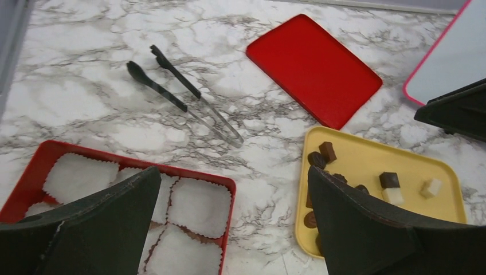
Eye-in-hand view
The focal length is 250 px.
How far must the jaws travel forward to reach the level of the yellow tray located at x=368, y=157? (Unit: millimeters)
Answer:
185 millimeters
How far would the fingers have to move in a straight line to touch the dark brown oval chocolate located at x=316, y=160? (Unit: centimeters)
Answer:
29.6 centimeters
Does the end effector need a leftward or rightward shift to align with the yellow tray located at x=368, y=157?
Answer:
right
